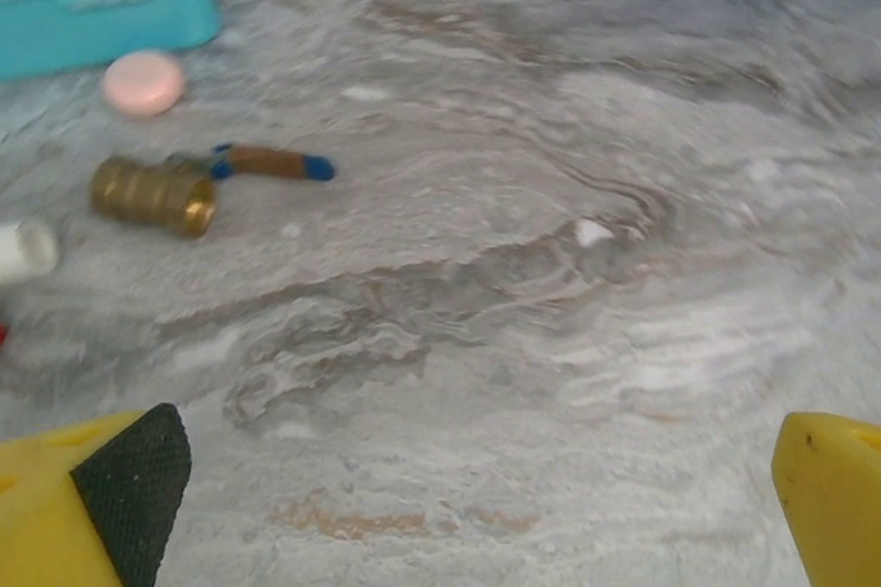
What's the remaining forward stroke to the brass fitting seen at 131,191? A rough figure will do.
0.23 meters.
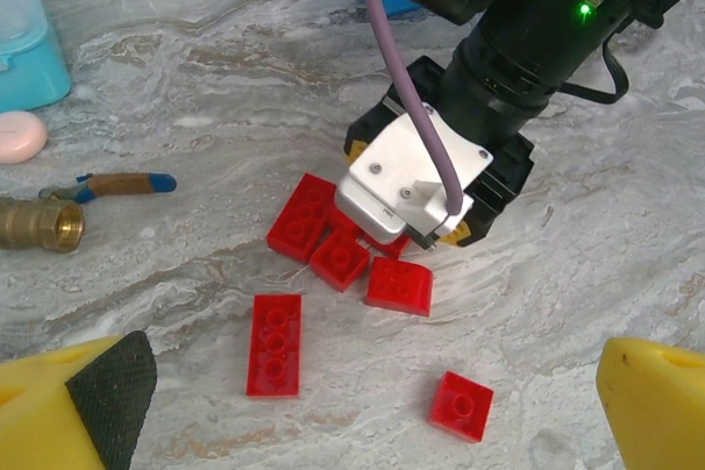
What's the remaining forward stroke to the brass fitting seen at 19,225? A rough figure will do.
0.20 meters.
